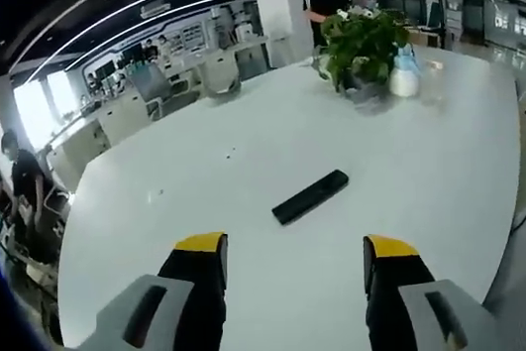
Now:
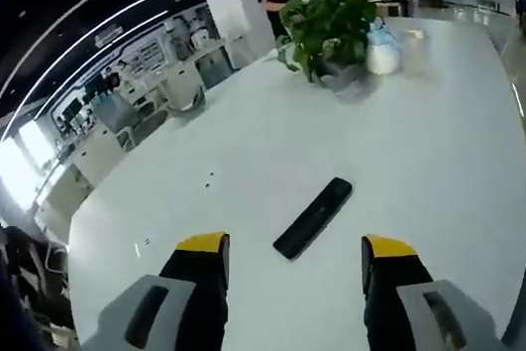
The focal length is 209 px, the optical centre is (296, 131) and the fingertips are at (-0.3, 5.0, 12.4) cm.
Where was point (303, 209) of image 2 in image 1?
[304, 188]
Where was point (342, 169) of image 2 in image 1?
[344, 163]
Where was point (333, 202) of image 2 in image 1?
[329, 188]
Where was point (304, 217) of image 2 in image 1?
[303, 194]
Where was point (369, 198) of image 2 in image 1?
[364, 194]
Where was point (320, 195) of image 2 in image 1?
[319, 181]
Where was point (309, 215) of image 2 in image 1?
[307, 193]
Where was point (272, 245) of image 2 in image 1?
[271, 210]
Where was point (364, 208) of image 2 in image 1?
[355, 198]
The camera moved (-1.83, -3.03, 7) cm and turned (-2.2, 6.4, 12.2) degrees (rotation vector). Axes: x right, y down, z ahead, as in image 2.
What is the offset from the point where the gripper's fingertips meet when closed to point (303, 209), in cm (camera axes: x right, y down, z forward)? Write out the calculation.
Match in image 1: (304, 188)
Lens distortion: too large to triangulate
Estimated depth ≈ 31.9 cm
Right of the camera ≈ 1.1 cm
Down from the camera ≈ 12.6 cm
From the fingertips = (right, down, depth) - fingertips = (1.1, 12.6, 31.9) - (-0.3, 5.0, 12.4) = (1.4, 7.6, 19.5) cm
Is that point where the fingertips would close? no
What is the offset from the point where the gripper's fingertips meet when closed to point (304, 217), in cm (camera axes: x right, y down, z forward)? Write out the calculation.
Match in image 1: (303, 194)
Lens distortion: too large to triangulate
Estimated depth ≈ 29.6 cm
Right of the camera ≈ 1.2 cm
Down from the camera ≈ 13.0 cm
From the fingertips = (right, down, depth) - fingertips = (1.2, 13.0, 29.6) - (-0.3, 5.0, 12.4) = (1.5, 8.0, 17.2) cm
Is that point where the fingertips would close? no
